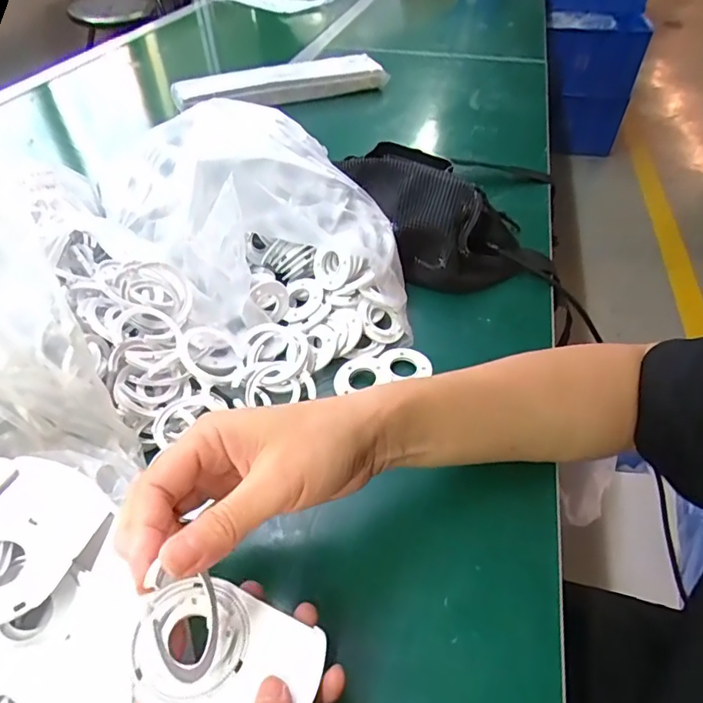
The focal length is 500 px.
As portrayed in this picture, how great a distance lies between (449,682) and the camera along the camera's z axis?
0.843 ft

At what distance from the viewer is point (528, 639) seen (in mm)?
271

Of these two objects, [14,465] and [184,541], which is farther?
[14,465]

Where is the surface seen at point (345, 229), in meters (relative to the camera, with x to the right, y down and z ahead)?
(-0.005, -0.111, 0.458)

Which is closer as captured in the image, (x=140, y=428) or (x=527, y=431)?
(x=527, y=431)

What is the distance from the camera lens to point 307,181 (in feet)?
1.479

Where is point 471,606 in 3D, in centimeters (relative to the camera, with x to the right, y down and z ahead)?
(6.8, 14.4, 28.3)

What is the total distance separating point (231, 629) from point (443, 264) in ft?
1.167

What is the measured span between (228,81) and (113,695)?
1297 mm

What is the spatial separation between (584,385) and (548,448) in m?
0.046

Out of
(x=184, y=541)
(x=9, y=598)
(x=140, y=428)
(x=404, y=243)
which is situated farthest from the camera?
(x=404, y=243)

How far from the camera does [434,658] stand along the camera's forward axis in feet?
0.867

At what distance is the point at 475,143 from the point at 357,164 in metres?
0.459

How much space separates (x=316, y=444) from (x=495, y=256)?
344mm

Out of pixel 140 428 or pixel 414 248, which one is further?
pixel 414 248

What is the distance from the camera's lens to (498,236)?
1.751 ft

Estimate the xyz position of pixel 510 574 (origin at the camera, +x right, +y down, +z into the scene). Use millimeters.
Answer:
(94, 131, 297)

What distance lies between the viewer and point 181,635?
231 mm

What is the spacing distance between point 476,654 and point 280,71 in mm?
1247

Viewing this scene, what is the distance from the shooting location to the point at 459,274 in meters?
0.492

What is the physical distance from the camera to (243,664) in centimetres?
22.3

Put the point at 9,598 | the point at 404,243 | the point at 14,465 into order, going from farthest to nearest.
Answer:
the point at 404,243 > the point at 14,465 > the point at 9,598

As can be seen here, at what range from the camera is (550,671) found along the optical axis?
0.855ft
